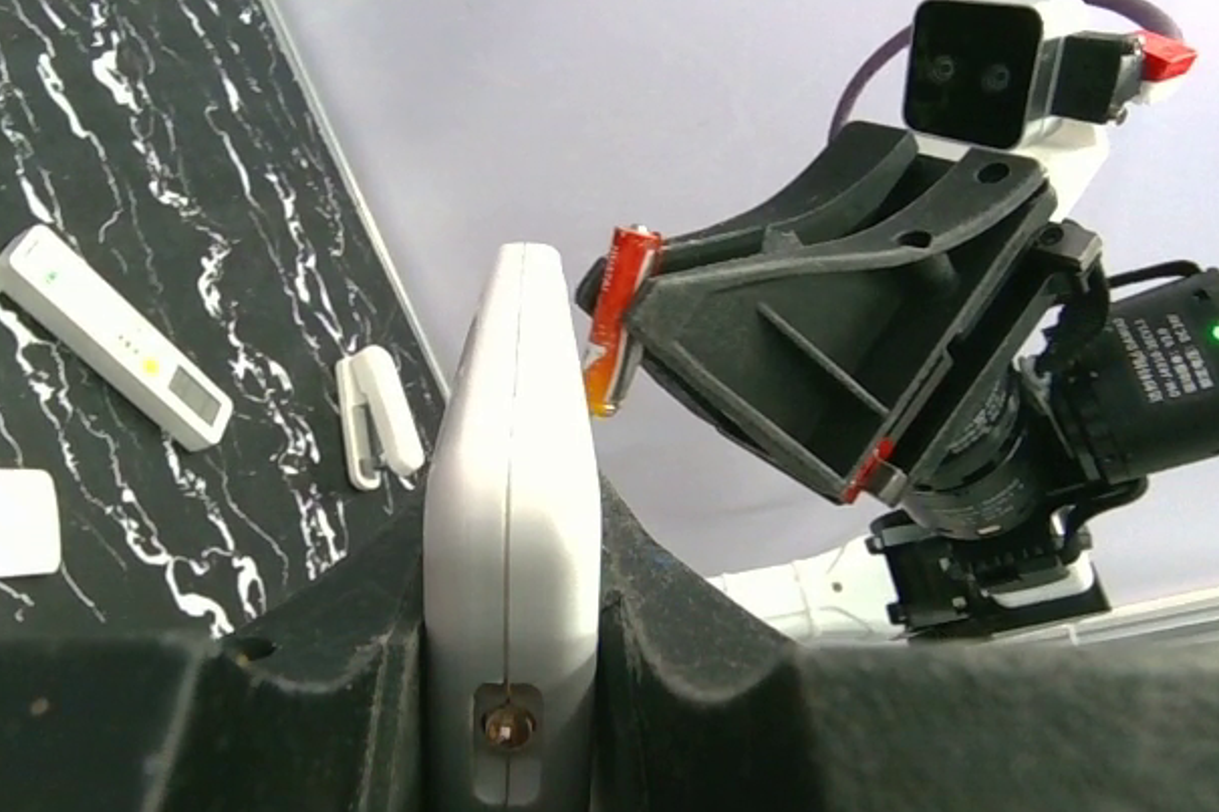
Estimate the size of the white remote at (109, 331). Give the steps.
Physical size ≈ 15.0 cm
Opposite edges: (9, 246), (224, 429)
Size in the image = sqrt((224 - 9)^2 + (429 - 246)^2) = 282 px
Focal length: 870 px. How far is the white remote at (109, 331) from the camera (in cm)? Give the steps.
Distance = focal length * physical size / size in the image = 870 * 15.0 / 282 = 46.3 cm
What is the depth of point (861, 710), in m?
0.04
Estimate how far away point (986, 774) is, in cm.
3.1
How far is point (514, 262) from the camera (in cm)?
16.4
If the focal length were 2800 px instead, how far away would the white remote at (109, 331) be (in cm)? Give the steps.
Distance = focal length * physical size / size in the image = 2800 * 15.0 / 282 = 148.9 cm
